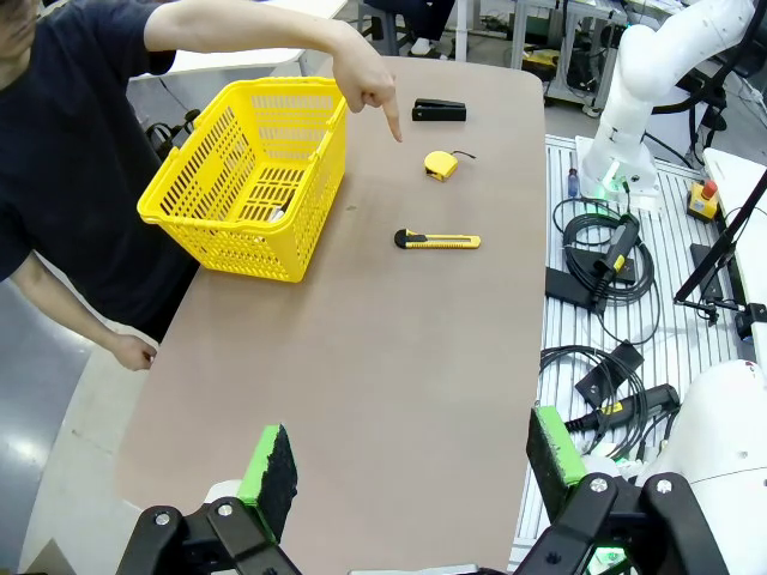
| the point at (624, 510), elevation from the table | 0.48 m |
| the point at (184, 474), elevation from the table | 0.00 m |
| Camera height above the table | 0.59 m |
